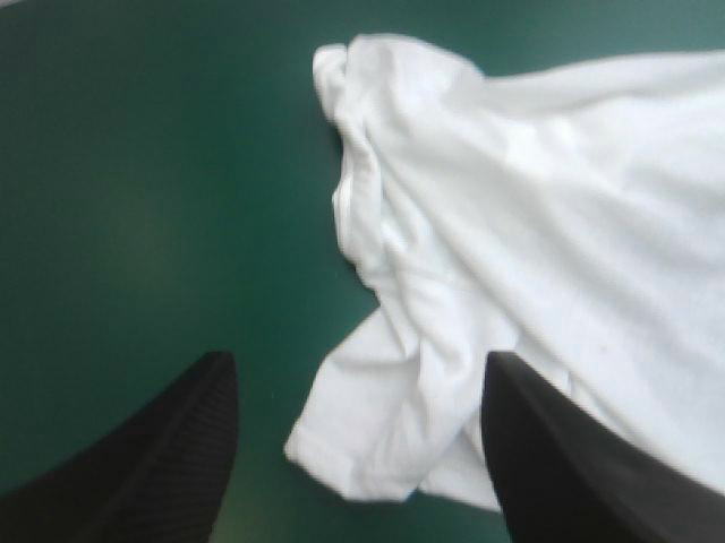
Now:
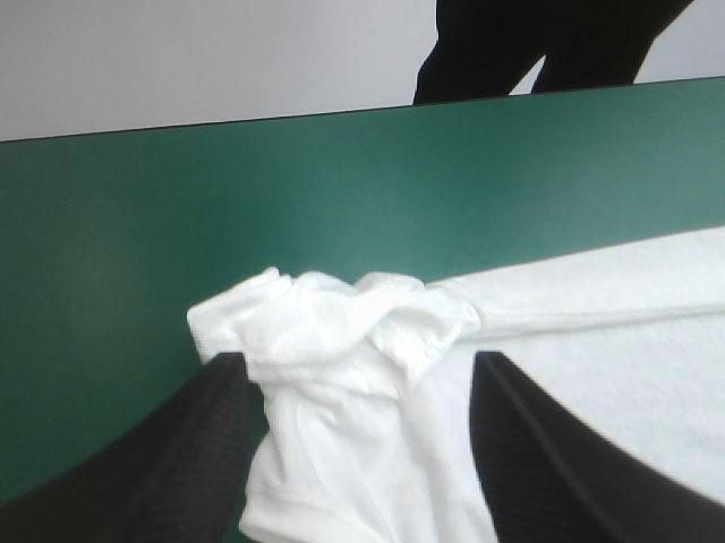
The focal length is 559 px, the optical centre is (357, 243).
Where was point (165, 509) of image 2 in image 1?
on the gripper
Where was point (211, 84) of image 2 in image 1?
out of view
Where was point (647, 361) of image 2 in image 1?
[542, 104]
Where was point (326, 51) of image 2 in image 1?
out of view
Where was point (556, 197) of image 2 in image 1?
out of view
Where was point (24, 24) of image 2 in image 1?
out of view
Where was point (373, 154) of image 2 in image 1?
out of view
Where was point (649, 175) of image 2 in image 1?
out of view
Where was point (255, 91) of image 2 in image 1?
out of view
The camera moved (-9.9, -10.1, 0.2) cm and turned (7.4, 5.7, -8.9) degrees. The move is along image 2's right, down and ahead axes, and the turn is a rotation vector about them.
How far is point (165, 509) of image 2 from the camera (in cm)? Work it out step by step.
Same point in image 1: it moves with the camera, so can't triangulate
Depth ≈ 7.3 cm
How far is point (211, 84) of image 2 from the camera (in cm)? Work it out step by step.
Same point in image 1: out of view, so can't triangulate
Depth ≈ 151.5 cm
